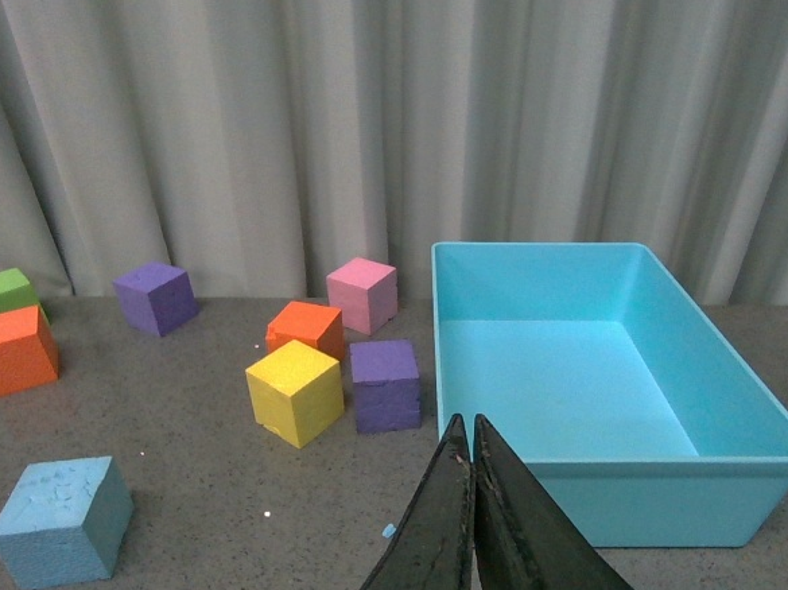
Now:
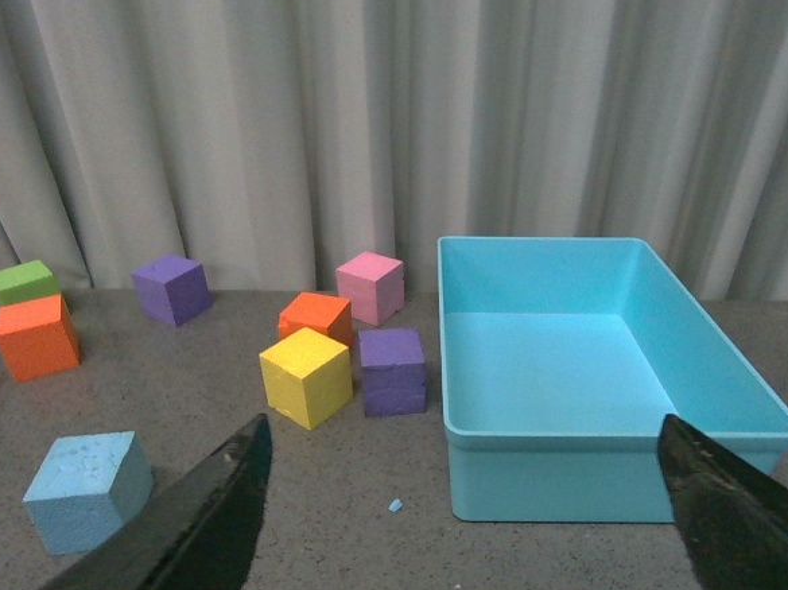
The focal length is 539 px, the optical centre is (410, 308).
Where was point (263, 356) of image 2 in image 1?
[250, 372]
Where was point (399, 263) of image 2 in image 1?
[392, 269]
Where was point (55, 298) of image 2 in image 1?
[33, 309]
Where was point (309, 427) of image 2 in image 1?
[298, 445]
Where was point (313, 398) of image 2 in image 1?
[302, 415]
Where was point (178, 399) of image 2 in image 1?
[161, 415]
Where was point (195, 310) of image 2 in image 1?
[181, 319]
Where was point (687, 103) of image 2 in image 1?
[689, 102]
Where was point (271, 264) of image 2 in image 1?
[259, 271]
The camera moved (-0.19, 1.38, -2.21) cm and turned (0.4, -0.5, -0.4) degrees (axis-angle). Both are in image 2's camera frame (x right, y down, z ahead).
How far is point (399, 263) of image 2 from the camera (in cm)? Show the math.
In image 1: (392, 269)
Lens distortion: small
Without the rotation = (392, 269) rotated by (-0.4, 0.5, 0.4) degrees = (397, 273)
Shift in y = 273 - 263 = 10 px
Pixels from centre = 273 - 308 = -35 px
Depth = (focal length * move down - pixels from centre * move ahead) / shift = (539 * 1.38 - (-35) * (-2.21)) / 10 = (743.82 - 77.35) / 10 = 666.47 / 10 = 66.6 cm
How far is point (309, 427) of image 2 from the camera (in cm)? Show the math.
In image 1: (298, 445)
Lens distortion: small
Without the rotation = (298, 445) rotated by (-0.4, 0.5, 0.4) degrees = (302, 448)
Shift in y = 448 - 427 = 21 px
Pixels from centre = 448 - 308 = 140 px
Depth = (focal length * move down - pixels from centre * move ahead) / shift = (539 * 1.38 - 140 * (-2.21)) / 21 = (743.82 - (-309.4)) / 21 = 1053.22 / 21 = 50.2 cm
